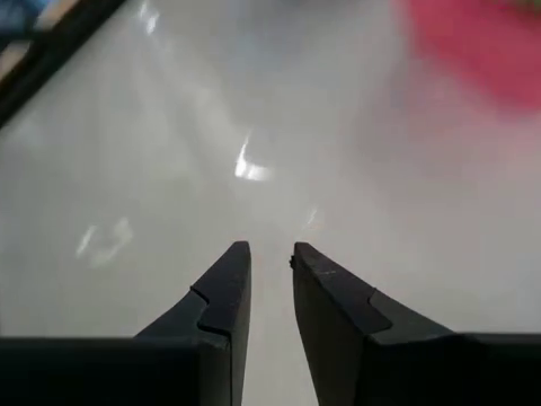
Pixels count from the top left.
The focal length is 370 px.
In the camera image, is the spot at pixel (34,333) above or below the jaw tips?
Below.

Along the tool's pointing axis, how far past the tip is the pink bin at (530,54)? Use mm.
147 mm.

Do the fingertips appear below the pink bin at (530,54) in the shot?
Yes.

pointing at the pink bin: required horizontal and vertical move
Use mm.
Right: 167 mm and up: 61 mm.

